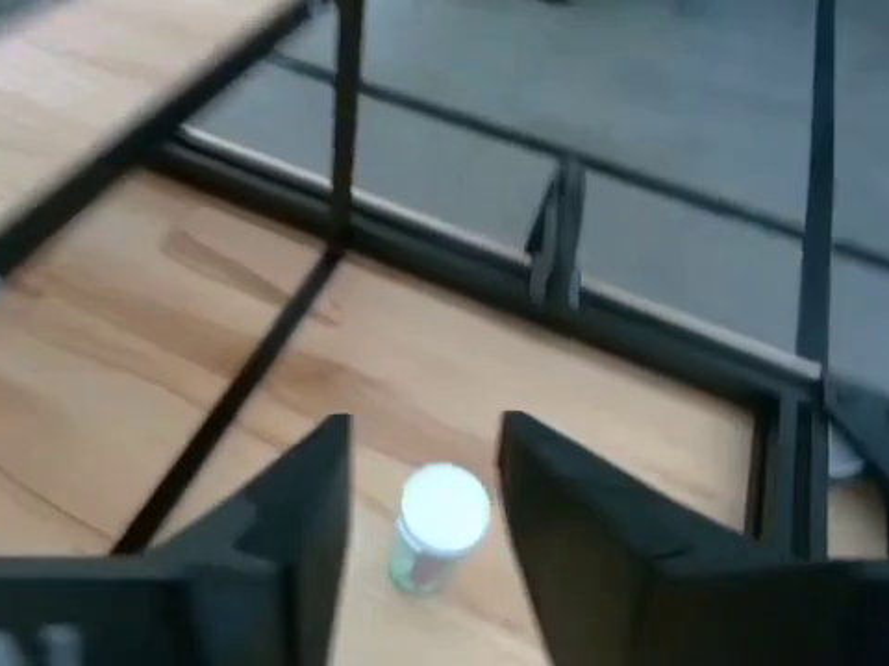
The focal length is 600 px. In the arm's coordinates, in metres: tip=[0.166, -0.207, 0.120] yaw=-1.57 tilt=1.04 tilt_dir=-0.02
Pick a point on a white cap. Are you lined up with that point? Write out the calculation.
White cap: at (441, 528)
Where the gripper would land if it went straight down: (386, 621)
Error right in the picture ≈ 0.013 m
Error up in the picture ≈ 0.010 m
Picture right, in the arm's axes = (cos(yaw), sin(yaw)) = (cos(-1.57), sin(-1.57)) = (0.001, -1.000)
Picture up, in the arm's axes = (-sin(yaw), cos(yaw)) = (1.000, 0.001)
Move = error right × picture right + error up × picture up = 0.013 × (0.001, -1.000) + 0.010 × (1.000, 0.001) = (0.010, -0.013) m
New position = tip + move = (0.166, -0.207) + (0.010, -0.013) = (0.176, -0.220) m
Length of the move = √(0.010² + (-0.013)²) = 0.016 m
Lined up (within 0.02 m)? 0.016 < 0.02, so yes
